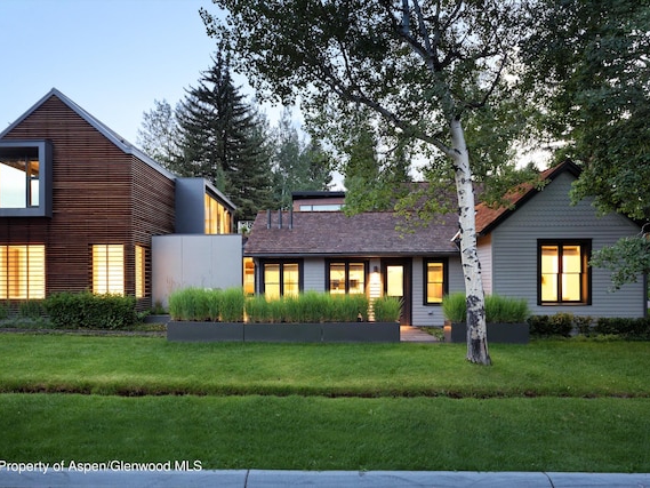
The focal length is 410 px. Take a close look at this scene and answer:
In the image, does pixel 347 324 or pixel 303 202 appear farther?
pixel 303 202

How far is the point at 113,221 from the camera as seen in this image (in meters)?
14.4

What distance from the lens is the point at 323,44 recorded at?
858cm

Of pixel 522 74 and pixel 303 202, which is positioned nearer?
pixel 522 74

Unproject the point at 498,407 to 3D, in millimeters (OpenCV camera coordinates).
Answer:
(2339, 2201, 5630)

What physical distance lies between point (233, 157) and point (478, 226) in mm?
27577

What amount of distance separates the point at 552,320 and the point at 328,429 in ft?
29.7

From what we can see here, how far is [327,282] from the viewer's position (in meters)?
14.4

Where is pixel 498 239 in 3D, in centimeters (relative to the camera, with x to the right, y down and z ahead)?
(527, -14, 1268)

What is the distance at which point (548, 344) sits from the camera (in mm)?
10037

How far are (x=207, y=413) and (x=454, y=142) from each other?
6892 mm

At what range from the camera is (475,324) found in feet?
26.9

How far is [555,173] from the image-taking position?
12312mm

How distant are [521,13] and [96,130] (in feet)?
44.3

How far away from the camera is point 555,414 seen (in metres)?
5.38

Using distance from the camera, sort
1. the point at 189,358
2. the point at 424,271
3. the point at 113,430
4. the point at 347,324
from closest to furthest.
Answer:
the point at 113,430 < the point at 189,358 < the point at 347,324 < the point at 424,271

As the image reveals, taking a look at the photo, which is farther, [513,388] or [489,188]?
[489,188]

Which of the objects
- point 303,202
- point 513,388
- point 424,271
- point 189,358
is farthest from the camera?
point 303,202

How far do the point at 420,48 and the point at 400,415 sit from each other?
713 centimetres

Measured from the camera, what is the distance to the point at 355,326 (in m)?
10.2

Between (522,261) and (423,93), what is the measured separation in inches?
273

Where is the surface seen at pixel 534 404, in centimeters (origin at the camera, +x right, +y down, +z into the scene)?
(288, 221, 577)

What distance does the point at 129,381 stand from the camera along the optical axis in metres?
6.48
